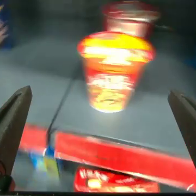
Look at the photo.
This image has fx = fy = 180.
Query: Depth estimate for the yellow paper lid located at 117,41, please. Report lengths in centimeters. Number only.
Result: 24.5
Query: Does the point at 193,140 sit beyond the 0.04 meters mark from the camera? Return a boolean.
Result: True
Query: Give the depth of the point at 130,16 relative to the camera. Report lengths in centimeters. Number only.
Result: 34.8
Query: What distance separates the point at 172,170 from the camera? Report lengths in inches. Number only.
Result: 9.9
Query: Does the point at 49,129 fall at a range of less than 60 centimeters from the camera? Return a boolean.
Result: True
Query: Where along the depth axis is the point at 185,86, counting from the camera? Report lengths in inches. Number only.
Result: 13.5
